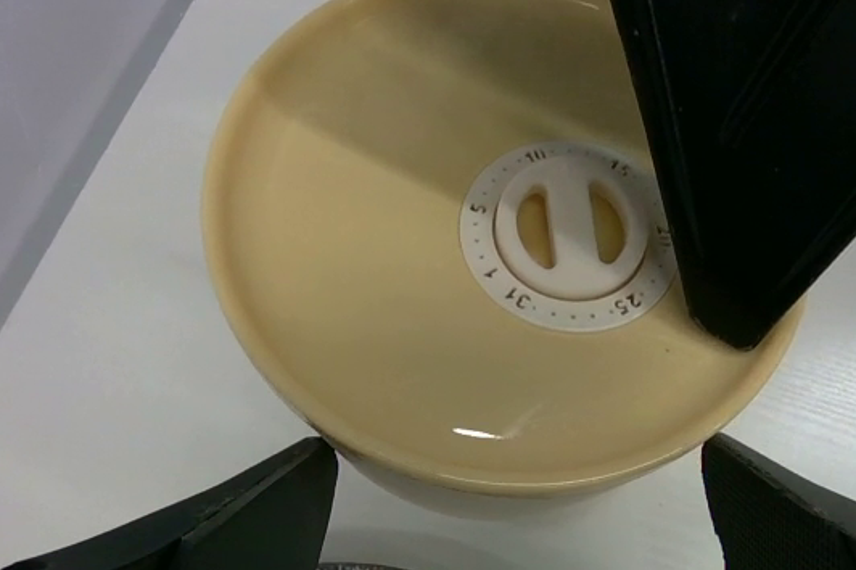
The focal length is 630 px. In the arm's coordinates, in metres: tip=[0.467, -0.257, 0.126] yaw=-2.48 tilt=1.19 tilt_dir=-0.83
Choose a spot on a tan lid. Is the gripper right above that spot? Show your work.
Tan lid: pixel (358, 137)
Going straight down, the gripper lands at: (514, 452)
Gap right in the image ≈ -0.023 m
Gap up in the image ≈ 0.056 m
Image right, in the arm's axes = (cos(yaw), sin(yaw)) = (cos(-2.48), sin(-2.48)) = (-0.789, -0.614)
Image up, in the arm's axes = (-sin(yaw), cos(yaw)) = (0.614, -0.789)
Move = gap right × image right + gap up × image up = -0.023 × (-0.789, -0.614) + 0.056 × (0.614, -0.789) = (0.053, -0.030) m
Goal = tip + move = (0.467, -0.257) + (0.053, -0.030) = (0.520, -0.287) m
Distance to move = √(0.053² + (-0.030)²) = 0.061 m
Lined up (within 0.02 m)? 0.061 ≥ 0.02, so no
